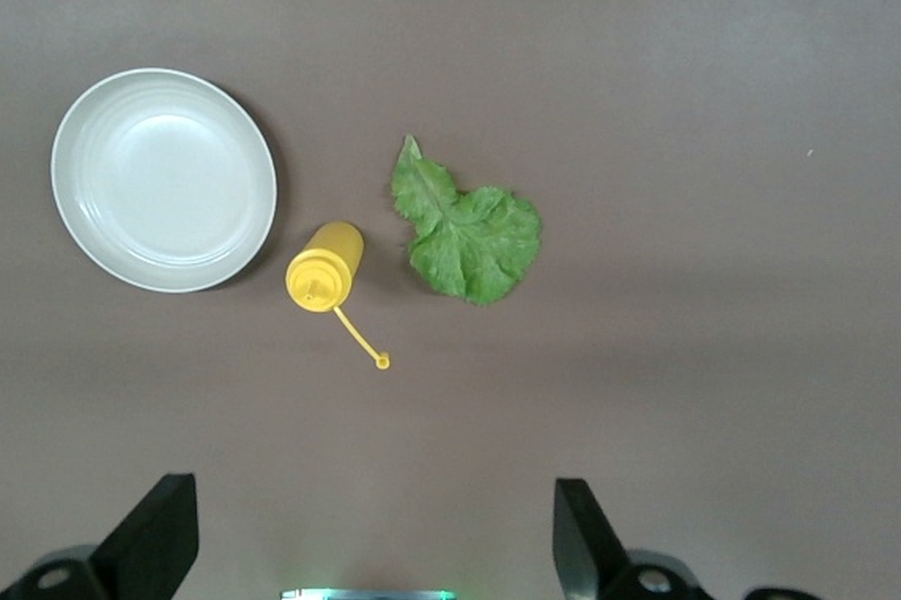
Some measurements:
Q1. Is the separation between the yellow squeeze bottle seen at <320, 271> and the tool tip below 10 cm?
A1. No.

